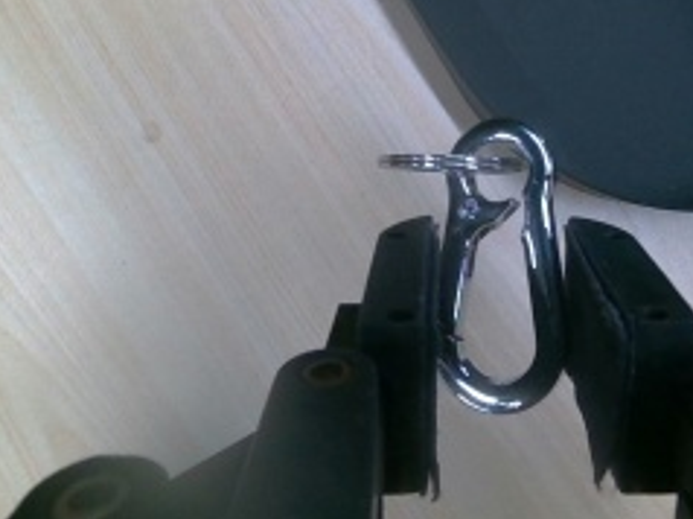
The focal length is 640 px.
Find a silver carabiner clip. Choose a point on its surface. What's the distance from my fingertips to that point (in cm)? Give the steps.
Where the fingertips would meet: pixel (494, 269), depth ≈ 11.2 cm
Silver carabiner clip: pixel (478, 214), depth ≈ 10.9 cm
Forward = object depth - fingertip depth = 10.9 - 11.2 = -0.3 cm
Right of the fingertips ≈ -0.3 cm
Down from the fingertips ≈ -1.0 cm
Total distance = √(forward² + right² + down²) = √((-0.3)² + (-0.3)² + (-1.0)²) = 1.1 cm
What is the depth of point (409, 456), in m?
0.08
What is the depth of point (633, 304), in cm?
7.8
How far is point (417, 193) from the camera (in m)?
0.20
